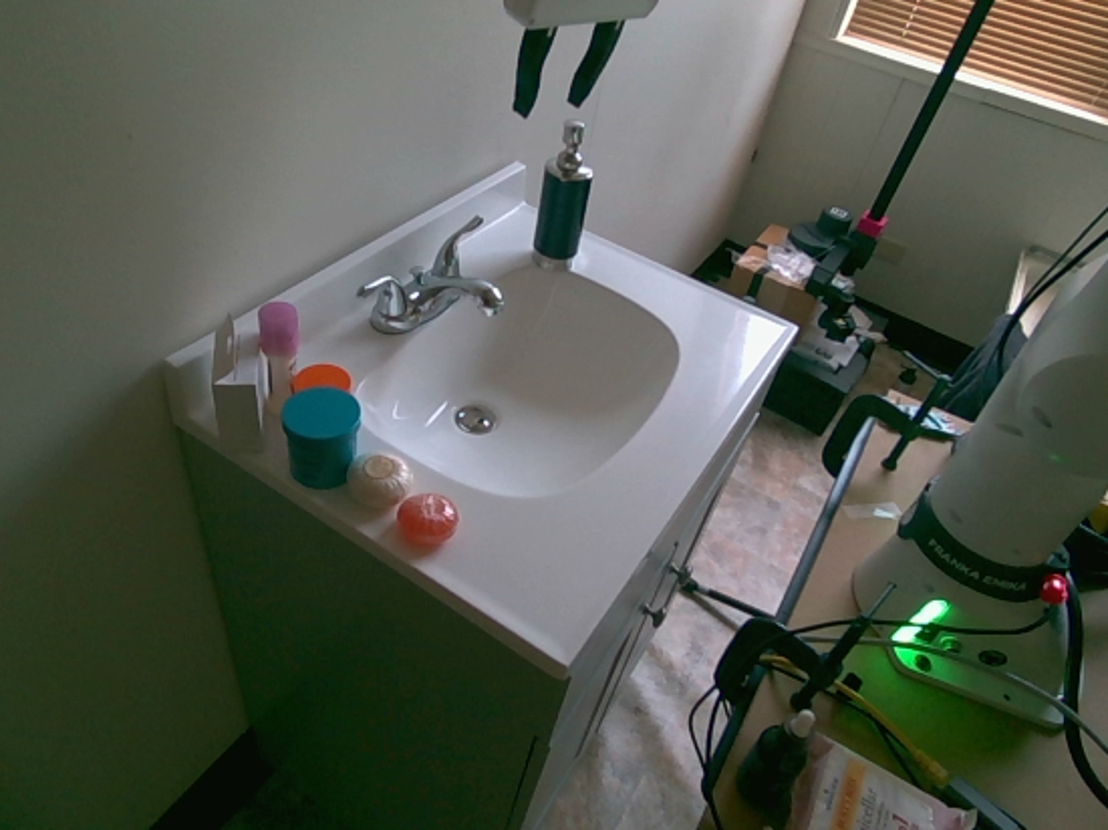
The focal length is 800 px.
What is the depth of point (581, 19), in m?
0.759
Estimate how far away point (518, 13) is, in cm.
70.9
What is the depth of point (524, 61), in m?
0.780
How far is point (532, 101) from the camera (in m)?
0.804
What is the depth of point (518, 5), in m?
0.706
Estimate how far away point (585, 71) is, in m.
0.851
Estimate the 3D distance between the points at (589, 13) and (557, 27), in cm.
3.7
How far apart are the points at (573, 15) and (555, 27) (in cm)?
2.0
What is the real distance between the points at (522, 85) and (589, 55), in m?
0.095
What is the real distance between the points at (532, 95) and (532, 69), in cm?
2.7
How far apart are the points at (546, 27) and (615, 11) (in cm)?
9.1
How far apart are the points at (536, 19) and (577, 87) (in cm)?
15.9
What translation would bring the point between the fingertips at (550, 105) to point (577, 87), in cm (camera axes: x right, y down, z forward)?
2.9, -2.6, 1.6
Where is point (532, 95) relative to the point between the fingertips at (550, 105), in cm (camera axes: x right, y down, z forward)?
-2.0, 0.9, -5.2
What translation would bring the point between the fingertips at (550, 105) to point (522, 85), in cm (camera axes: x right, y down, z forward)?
-3.0, -0.1, -5.1
